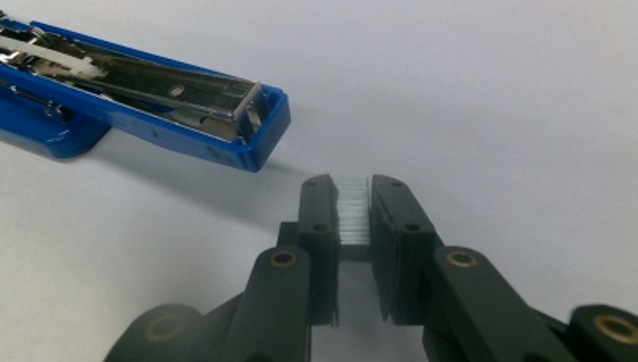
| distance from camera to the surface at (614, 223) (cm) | 11 |
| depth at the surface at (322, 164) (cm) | 13 |
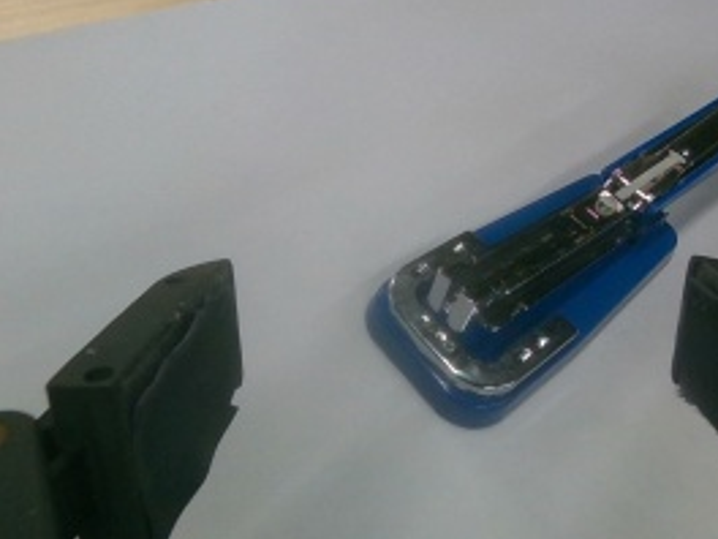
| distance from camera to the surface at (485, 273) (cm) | 18 |
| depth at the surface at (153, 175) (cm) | 23 |
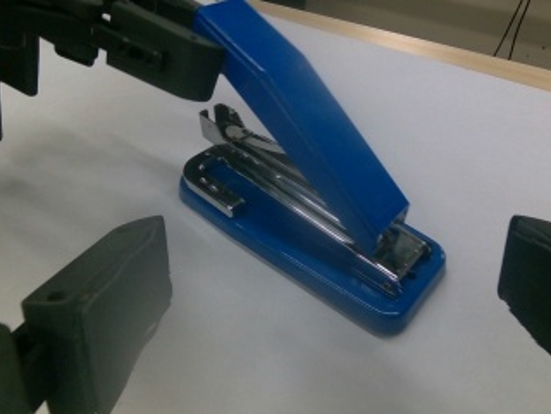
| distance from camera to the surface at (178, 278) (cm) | 16 |
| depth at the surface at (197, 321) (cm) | 15 |
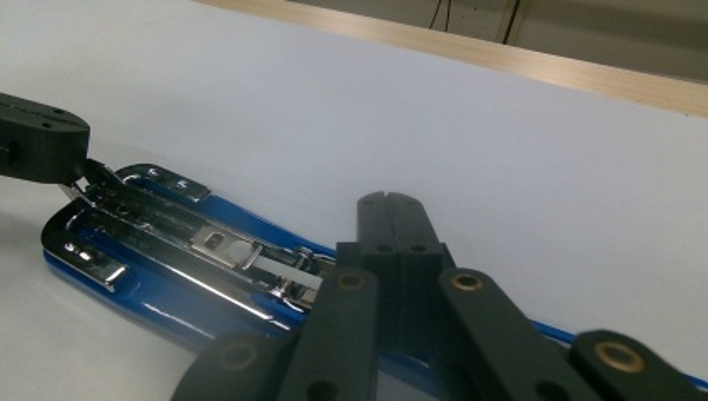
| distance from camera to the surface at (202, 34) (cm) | 30 |
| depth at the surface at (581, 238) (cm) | 16 |
